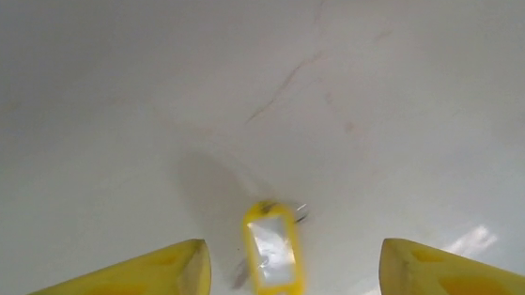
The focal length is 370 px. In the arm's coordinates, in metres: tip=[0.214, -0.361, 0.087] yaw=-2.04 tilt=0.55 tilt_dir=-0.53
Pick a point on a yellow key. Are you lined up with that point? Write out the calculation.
Yellow key: pixel (271, 253)
Spot straight below the gripper: (288, 217)
Offset right in the image ≈ -0.008 m
Offset up in the image ≈ -0.015 m
Image right, in the arm's axes = (cos(yaw), sin(yaw)) = (cos(-2.04), sin(-2.04)) = (-0.452, -0.892)
Image up, in the arm's axes = (-sin(yaw), cos(yaw)) = (0.892, -0.452)
Move = offset right * image right + offset up * image up = -0.008 * (-0.452, -0.892) + (-0.015) * (0.892, -0.452) = (-0.010, 0.014) m
New position = tip + move = (0.214, -0.361) + (-0.010, 0.014) = (0.204, -0.347) m
Length of the move = sqrt((-0.010)^2 + 0.014^2) = 0.017 m
Lined up (within 0.02 m)? 0.017 < 0.02, so yes
